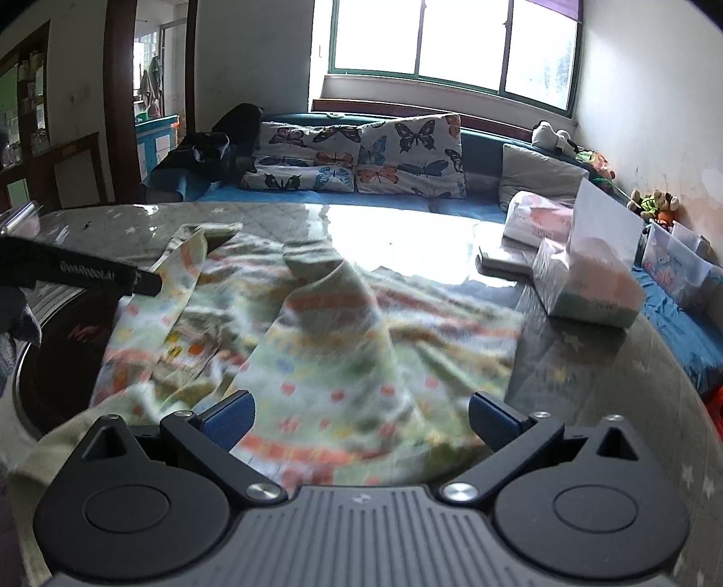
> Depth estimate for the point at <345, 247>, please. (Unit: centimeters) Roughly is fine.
40 centimeters
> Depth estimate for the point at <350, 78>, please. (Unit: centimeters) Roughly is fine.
214 centimeters
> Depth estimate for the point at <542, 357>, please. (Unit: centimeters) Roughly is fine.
27 centimeters
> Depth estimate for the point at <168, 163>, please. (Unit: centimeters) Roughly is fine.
128 centimeters
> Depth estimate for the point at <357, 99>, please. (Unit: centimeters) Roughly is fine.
222 centimeters
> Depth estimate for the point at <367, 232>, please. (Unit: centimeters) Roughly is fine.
45 centimeters
